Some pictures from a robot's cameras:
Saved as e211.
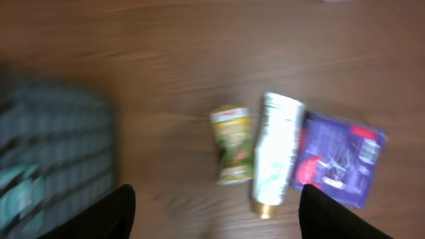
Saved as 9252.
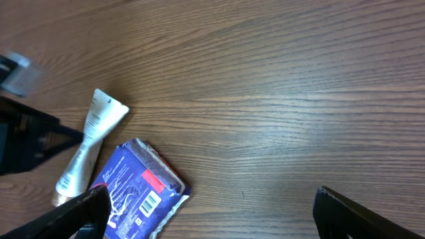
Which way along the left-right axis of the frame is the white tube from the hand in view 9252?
left
